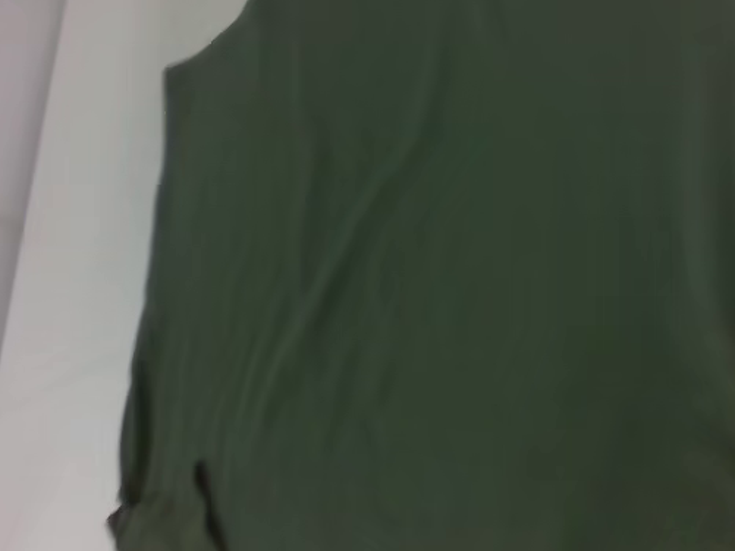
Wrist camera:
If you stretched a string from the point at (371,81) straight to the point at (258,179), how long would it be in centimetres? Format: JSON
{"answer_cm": 12.4}

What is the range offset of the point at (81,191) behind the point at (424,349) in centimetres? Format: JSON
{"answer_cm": 47.4}

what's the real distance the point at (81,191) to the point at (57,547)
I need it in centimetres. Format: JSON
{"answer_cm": 37.3}

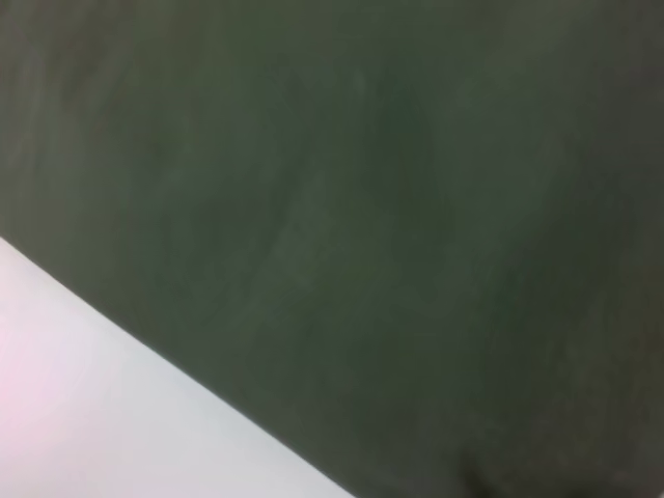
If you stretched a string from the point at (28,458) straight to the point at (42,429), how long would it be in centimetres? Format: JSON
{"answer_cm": 1.4}

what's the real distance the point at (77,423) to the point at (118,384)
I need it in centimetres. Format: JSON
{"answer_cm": 2.6}

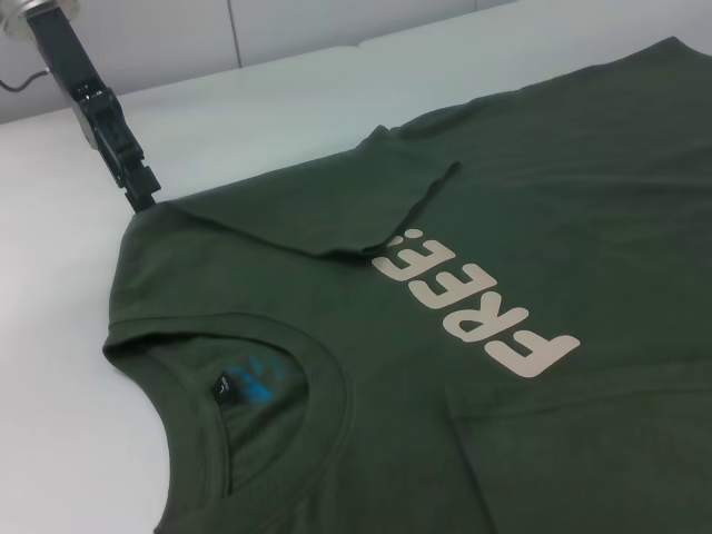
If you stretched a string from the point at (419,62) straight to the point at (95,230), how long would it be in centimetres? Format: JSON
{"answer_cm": 48.1}

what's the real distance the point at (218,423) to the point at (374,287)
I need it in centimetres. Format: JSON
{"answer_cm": 14.2}

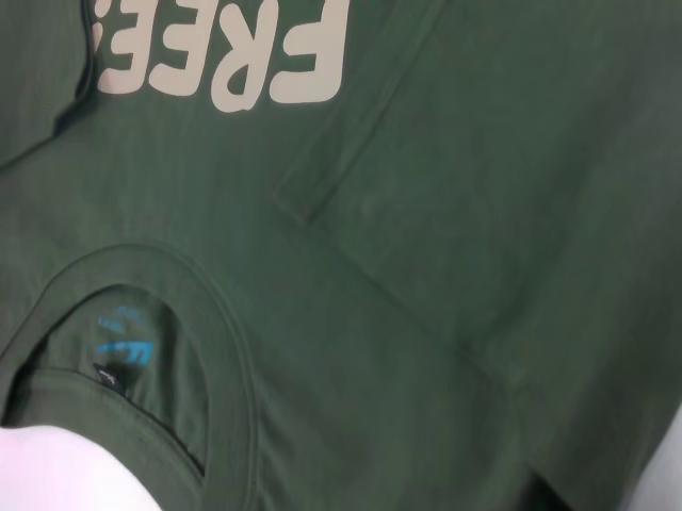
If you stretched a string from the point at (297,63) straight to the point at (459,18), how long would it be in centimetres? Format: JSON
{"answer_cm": 7.1}

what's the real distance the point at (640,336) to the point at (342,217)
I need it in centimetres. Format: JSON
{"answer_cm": 11.1}

